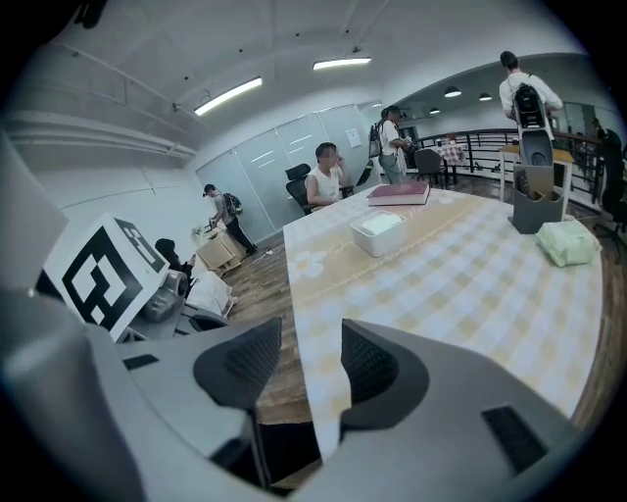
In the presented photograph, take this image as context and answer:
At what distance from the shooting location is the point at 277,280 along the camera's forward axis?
1.88m

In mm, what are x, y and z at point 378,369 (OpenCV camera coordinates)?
(36, 66, 63)

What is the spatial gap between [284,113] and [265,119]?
1.506 feet

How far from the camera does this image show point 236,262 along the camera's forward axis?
2.81 meters

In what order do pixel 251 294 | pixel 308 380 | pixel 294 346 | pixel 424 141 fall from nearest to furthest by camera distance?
pixel 308 380, pixel 294 346, pixel 251 294, pixel 424 141

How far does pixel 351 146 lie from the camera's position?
10.882ft

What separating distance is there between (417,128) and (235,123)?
512.3cm

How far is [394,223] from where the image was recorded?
0.36 meters

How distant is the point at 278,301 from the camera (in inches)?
60.28

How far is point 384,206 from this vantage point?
0.65 metres

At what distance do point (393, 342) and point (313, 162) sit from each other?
12.796 feet

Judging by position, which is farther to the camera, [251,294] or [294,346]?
[251,294]

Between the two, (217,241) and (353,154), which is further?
(353,154)

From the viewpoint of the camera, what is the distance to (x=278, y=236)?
3.46 metres

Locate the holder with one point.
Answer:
[536, 208]

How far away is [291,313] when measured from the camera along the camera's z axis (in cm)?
131.3

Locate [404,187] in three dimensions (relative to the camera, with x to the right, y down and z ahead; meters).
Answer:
(0.433, -0.283, 0.603)

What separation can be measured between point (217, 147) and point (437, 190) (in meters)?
4.13
